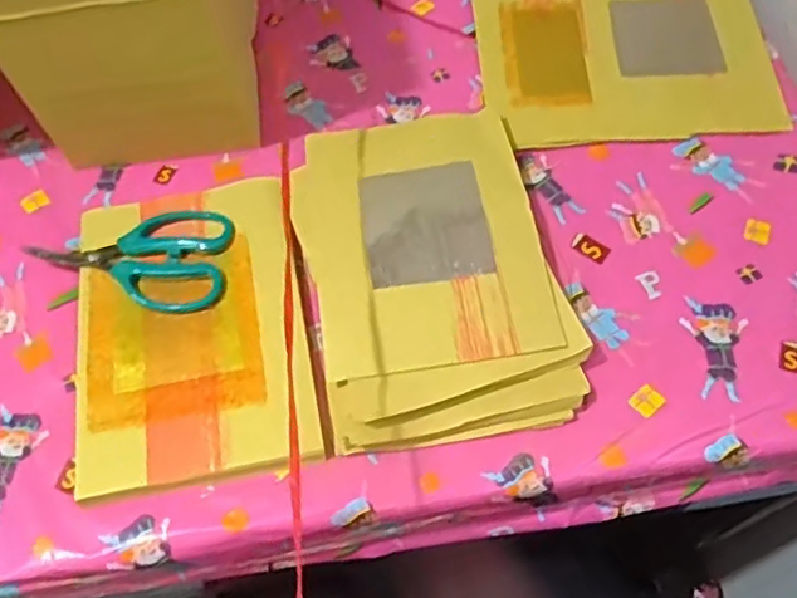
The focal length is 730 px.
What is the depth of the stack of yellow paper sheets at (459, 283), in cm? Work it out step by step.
Edges: (416, 119), (475, 439)
Actual span ~ 24.1 cm
Span in the image = sqrt((475 - 416)**2 + (439 - 119)**2) = 325 px
Distance from the camera = focal length * actual span / span in the image = 730 * 24.1 / 325 = 54.1 cm
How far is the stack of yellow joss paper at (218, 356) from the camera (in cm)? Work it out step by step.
Edges: (201, 191), (201, 479)
Actual span ~ 21.1 cm
Span in the image = 479 - 191 = 288 px
Distance from the camera = focal length * actual span / span in the image = 730 * 21.1 / 288 = 53.5 cm
